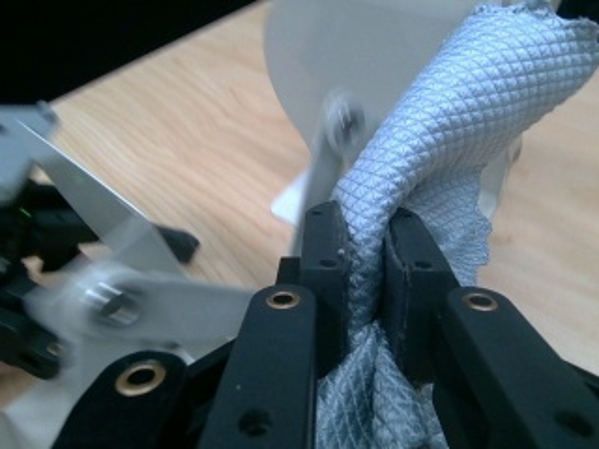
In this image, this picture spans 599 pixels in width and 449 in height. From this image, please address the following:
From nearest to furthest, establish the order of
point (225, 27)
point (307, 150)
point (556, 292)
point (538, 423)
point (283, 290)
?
point (538, 423) → point (283, 290) → point (556, 292) → point (307, 150) → point (225, 27)

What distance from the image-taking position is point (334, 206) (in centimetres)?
10.1

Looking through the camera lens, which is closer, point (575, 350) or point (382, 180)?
point (382, 180)

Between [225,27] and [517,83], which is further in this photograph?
[225,27]

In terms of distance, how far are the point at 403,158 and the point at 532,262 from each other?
17.6cm

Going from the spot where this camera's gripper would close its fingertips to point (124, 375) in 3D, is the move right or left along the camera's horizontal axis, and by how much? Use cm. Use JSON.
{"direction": "left", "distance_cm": 4.2}

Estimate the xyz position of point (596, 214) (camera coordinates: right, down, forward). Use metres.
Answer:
(0.185, -0.006, 0.241)

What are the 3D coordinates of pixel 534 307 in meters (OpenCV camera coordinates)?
(0.126, 0.045, 0.209)

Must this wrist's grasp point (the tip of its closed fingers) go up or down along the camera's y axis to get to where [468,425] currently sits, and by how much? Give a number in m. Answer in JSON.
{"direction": "down", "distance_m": 0.023}

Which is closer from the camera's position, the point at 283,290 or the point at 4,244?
the point at 283,290

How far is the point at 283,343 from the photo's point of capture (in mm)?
62

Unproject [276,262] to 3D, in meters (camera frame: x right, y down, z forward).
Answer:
(-0.015, 0.025, 0.262)

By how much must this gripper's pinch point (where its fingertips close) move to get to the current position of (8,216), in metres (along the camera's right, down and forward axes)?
(-0.131, -0.012, 0.056)

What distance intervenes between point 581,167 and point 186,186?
290mm

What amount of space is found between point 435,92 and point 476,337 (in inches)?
2.34

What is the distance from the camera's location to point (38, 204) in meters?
0.22

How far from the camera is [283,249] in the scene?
26.8cm

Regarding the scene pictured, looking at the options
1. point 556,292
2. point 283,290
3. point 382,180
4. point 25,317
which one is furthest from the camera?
point 556,292

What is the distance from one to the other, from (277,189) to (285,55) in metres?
0.14

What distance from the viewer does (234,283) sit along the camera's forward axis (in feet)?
0.84

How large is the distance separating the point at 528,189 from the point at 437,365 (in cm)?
23.2

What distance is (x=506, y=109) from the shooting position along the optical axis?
9.4 cm

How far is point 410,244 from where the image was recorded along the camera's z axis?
0.09 m

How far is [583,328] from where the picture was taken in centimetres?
19.7

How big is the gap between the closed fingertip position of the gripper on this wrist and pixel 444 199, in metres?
0.03

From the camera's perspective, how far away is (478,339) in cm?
6.0

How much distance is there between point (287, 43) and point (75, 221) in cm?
14.9
